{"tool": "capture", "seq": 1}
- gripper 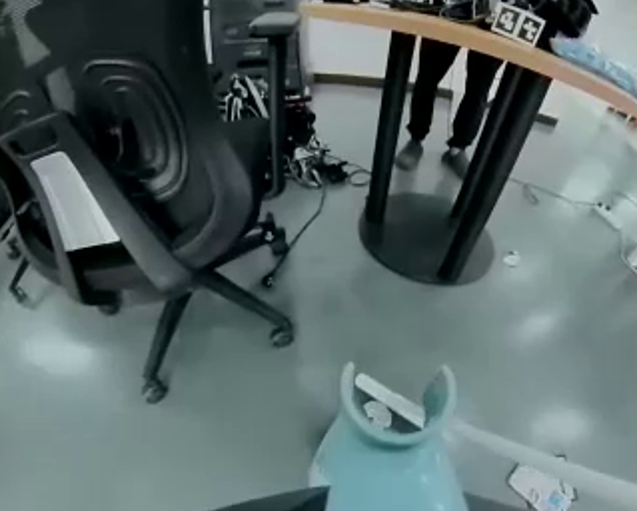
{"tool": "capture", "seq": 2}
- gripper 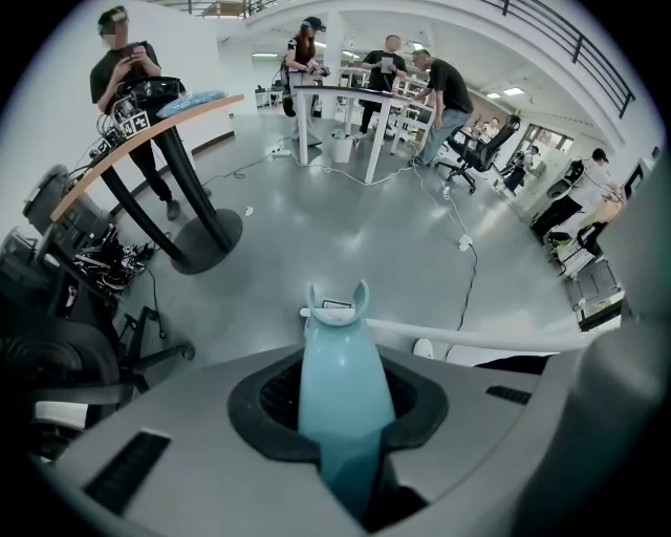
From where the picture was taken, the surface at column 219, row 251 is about 884 millimeters away.
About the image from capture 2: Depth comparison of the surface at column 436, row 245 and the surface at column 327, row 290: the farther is the surface at column 436, row 245.
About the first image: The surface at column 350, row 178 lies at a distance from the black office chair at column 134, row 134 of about 1202 millimeters.
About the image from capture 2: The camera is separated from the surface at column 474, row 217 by 1397 millimeters.
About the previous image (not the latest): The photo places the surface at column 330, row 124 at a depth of 2115 millimeters.
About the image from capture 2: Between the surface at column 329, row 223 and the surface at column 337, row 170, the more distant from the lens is the surface at column 337, row 170.
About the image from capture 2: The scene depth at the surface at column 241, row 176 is 1381 millimeters.
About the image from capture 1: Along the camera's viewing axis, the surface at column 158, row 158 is 498 millimeters out.
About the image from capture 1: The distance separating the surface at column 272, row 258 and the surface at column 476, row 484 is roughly 992 millimeters.
